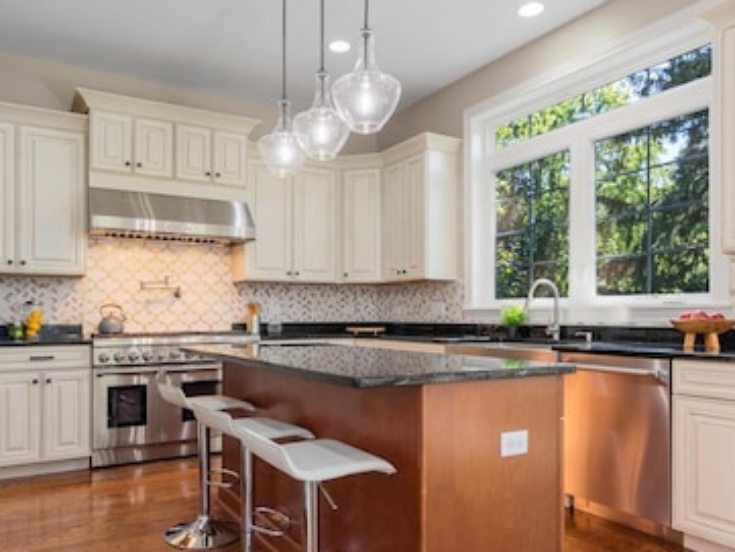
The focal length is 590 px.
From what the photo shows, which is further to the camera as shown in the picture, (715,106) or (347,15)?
(347,15)

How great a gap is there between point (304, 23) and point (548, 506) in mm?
3475

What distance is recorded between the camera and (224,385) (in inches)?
134

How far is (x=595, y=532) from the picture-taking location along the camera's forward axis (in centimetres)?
297

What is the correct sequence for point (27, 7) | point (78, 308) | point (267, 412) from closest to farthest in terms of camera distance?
point (267, 412), point (27, 7), point (78, 308)

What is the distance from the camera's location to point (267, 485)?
9.32 ft

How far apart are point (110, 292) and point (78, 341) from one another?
67cm

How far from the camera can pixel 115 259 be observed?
15.3 feet

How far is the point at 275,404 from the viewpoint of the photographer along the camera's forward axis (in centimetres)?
273

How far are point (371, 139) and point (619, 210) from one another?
118 inches

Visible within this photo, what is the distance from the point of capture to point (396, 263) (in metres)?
5.32

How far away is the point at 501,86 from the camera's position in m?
4.78

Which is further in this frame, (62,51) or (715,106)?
(62,51)

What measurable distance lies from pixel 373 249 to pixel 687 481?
11.0 feet

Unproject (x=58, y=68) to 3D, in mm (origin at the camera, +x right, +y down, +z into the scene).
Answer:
(-2409, -1591, 4594)

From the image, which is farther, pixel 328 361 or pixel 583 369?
pixel 583 369

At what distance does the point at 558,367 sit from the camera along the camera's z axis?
1.98 metres

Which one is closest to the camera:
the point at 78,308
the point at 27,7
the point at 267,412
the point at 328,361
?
the point at 328,361

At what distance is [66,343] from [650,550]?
12.2ft

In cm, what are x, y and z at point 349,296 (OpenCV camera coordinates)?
(-20, 22, 590)

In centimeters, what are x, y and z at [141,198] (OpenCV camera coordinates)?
(-170, -57, 439)

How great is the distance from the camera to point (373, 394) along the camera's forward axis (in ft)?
6.51

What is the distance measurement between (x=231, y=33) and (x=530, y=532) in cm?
375
